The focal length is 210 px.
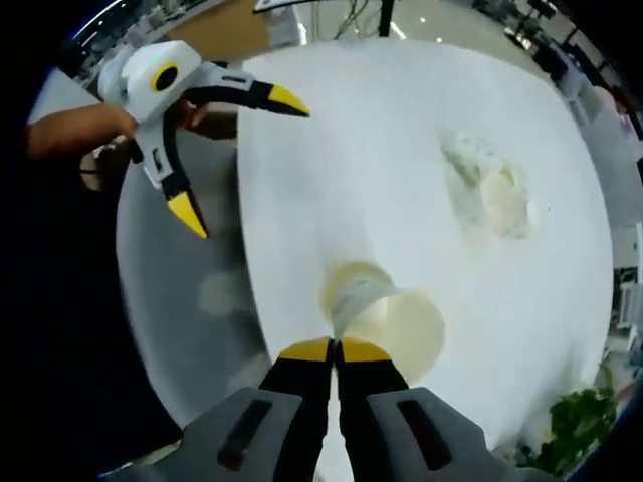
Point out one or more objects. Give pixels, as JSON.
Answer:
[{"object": "held cup", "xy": [397, 323]}]

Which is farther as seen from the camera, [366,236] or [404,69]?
[404,69]

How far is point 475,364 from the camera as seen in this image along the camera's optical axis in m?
0.254

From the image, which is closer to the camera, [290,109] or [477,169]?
[290,109]

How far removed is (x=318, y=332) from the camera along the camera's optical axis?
275mm

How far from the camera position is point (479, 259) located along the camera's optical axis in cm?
27.3

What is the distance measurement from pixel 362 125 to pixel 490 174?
0.209 metres

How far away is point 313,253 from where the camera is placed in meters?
0.286

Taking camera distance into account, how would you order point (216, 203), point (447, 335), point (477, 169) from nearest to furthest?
point (477, 169), point (447, 335), point (216, 203)

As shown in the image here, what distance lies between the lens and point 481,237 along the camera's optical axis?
0.904 feet

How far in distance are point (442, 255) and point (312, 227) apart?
18.9cm

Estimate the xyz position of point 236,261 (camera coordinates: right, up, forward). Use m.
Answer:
(-0.143, -0.027, 0.298)

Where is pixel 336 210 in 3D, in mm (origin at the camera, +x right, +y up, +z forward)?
(6, 46, 290)

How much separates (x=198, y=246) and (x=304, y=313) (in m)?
0.180

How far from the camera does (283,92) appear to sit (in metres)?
0.168

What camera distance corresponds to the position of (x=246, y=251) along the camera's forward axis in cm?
29.0

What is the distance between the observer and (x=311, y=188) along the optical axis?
295 mm

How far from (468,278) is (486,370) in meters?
0.185
